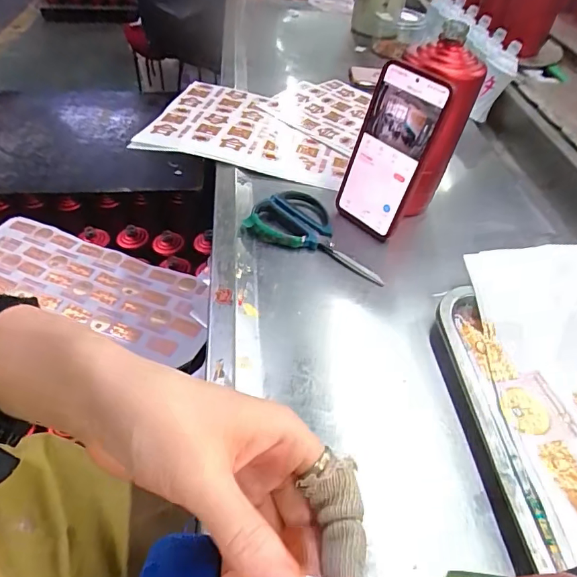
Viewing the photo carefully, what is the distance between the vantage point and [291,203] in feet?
1.725

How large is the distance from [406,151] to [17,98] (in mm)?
1425

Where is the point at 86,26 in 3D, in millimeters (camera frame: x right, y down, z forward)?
(-1063, -1381, 2375)

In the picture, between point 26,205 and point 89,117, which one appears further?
point 89,117

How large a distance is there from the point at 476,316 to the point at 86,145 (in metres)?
1.273

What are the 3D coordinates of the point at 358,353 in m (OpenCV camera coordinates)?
(0.061, 0.057, 0.392)

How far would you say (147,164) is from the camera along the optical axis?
1.253 metres

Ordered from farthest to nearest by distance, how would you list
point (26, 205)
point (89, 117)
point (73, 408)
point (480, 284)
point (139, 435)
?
point (89, 117) → point (26, 205) → point (480, 284) → point (73, 408) → point (139, 435)

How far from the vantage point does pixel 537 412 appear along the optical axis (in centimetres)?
36.4

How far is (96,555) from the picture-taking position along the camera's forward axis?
1.246ft

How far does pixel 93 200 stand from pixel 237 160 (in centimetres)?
75.2

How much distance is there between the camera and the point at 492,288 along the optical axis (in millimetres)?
435

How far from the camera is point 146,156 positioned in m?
1.258

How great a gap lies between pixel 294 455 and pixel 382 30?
3.387ft

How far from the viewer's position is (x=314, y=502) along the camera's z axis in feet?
0.703

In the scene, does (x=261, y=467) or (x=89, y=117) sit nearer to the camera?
(x=261, y=467)

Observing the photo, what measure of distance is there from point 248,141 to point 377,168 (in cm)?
21.0

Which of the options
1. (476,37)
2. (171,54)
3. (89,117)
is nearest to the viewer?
(476,37)

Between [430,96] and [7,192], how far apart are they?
1141 mm

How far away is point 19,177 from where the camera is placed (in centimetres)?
118.0

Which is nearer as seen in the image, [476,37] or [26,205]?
[476,37]

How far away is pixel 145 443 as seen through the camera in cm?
18.2

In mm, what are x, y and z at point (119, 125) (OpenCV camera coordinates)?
(-512, -491, 1361)
